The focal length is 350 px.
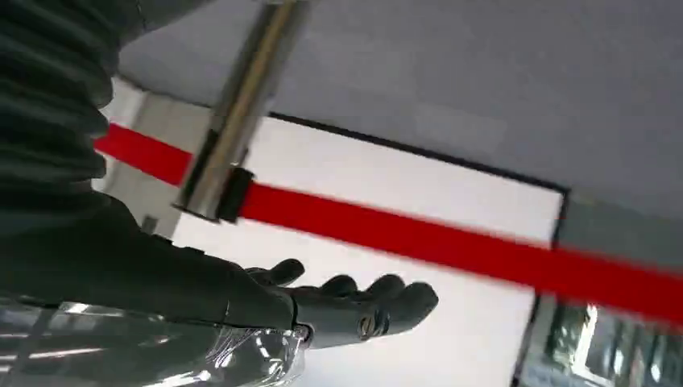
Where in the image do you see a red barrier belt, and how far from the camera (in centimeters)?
(451, 243), 33.1 centimeters

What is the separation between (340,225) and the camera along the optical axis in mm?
362

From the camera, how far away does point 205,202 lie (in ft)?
1.280
